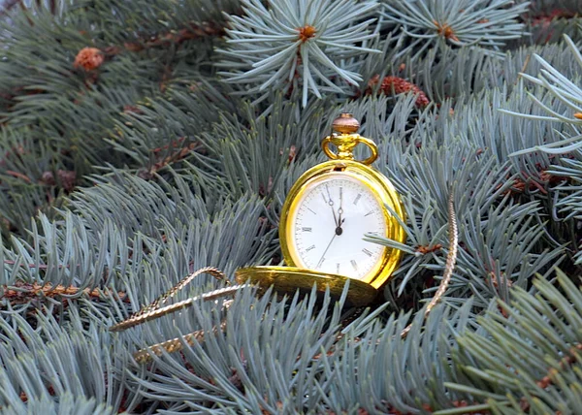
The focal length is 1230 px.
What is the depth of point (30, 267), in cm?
41.4
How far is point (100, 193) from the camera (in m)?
0.48
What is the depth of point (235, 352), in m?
0.35
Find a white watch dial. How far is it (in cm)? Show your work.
Pixel: (338, 227)
Edges: (328, 176), (347, 275)
Apparent size = √((347 - 328)² + (275 - 176)²) = 101 px
Real size ≈ 3.6 cm
Distance from the camera = focal length · real size / apparent size = 1230 · 3.6 / 101 = 43.8 cm
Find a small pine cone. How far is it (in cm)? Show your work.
Pixel: (399, 88)
Edges: (370, 79), (428, 98)
Apparent size = √((428 - 370)² + (98 - 79)²) = 61 px
Real size ≈ 2.6 cm
Distance from the camera = focal length · real size / apparent size = 1230 · 2.6 / 61 = 52.4 cm
